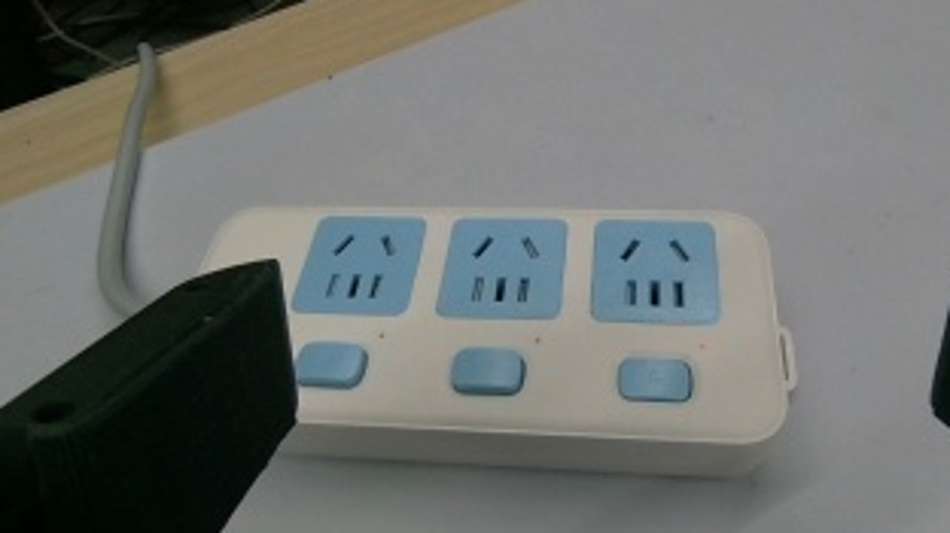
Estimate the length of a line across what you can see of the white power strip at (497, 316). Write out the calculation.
True size: about 7.2 cm
Endpoints: (496, 465), (499, 213)
Size in the image = sqrt((499 - 496)^2 + (465 - 213)^2) = 252 px
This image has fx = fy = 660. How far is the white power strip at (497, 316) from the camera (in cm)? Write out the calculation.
Depth = focal length * true size / size in the image = 660 * 7.2 / 252 = 18.9 cm
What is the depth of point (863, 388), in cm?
18.8
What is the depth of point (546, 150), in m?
0.251
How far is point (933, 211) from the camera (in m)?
0.221
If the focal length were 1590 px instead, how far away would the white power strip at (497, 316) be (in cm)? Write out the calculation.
Depth = focal length * true size / size in the image = 1590 * 7.2 / 252 = 45.4 cm
